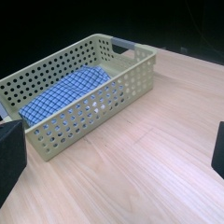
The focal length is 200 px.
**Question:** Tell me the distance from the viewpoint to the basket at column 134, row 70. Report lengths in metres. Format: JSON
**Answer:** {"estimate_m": 0.370}

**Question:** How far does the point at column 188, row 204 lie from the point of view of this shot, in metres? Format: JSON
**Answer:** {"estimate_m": 0.255}

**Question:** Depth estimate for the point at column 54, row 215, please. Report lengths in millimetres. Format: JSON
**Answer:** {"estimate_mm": 270}

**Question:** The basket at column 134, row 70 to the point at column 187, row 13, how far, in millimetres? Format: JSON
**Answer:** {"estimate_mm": 1309}

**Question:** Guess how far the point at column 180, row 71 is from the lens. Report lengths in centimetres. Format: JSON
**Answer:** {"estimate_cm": 47.8}

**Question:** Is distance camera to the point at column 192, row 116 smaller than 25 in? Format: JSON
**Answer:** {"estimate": true}

